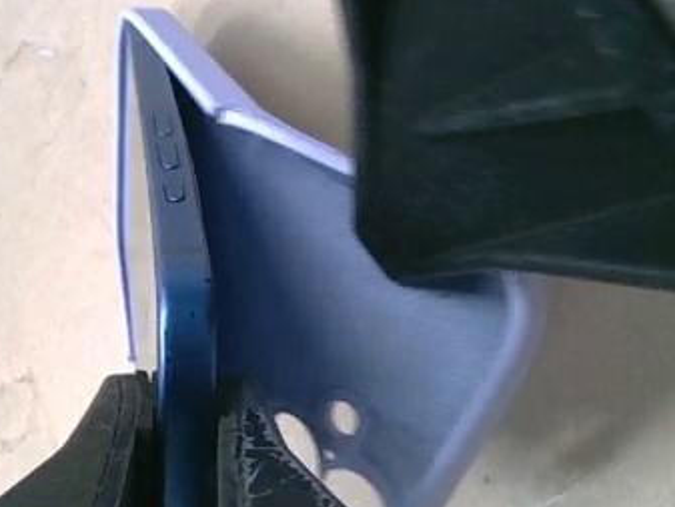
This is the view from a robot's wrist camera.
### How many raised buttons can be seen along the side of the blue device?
Three buttons

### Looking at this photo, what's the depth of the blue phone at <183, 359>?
It's roughly 11.5 centimeters from the lens.

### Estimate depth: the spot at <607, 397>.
18.3 centimeters or so.

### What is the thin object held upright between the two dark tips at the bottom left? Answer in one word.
Phone

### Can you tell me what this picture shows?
A dark gripper holds a blue phone that is partly inside a soft lavender case, above a beige surface, with another black piece blocking the upper right.

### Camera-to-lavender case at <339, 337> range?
Approximately 15.8 centimeters.

